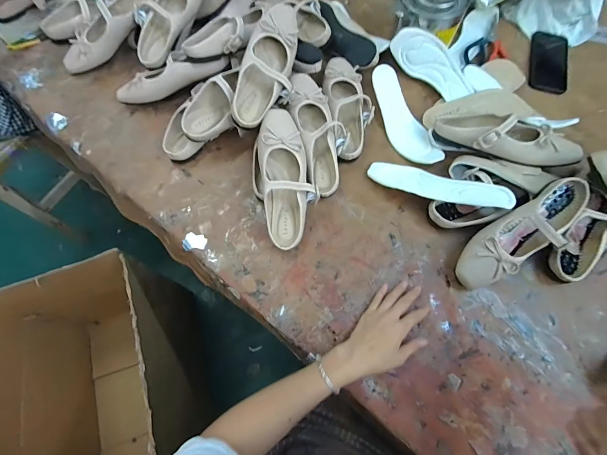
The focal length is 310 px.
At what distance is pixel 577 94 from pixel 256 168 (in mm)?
801

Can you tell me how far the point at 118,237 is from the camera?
4.197 ft

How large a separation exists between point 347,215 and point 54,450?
1050 mm

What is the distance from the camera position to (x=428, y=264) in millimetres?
550

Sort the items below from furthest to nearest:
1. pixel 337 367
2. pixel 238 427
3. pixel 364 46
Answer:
pixel 364 46 > pixel 337 367 > pixel 238 427

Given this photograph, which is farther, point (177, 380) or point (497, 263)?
point (177, 380)

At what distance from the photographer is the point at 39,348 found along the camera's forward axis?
902 millimetres

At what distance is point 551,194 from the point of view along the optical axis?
54.2 centimetres

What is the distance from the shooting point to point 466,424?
1.517 ft

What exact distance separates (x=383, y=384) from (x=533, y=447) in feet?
0.717

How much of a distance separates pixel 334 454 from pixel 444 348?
23.3 cm

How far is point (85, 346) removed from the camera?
1.105 m

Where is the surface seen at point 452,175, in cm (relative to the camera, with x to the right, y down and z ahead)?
(27.8, -9.7, 59.2)

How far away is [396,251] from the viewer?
563mm

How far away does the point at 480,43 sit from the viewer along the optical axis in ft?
2.391

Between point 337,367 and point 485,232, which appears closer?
point 337,367

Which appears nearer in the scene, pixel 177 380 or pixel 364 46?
pixel 364 46

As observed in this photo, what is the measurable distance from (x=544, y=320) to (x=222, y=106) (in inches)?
26.58

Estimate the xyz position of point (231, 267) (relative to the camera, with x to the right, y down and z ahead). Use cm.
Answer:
(-12.8, 7.1, 54.9)

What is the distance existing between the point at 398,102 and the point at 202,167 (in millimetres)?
423

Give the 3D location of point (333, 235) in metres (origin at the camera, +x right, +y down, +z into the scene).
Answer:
(0.054, 0.014, 0.569)

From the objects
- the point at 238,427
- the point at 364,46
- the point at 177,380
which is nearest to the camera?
the point at 238,427

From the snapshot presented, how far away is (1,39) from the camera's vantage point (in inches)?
28.73
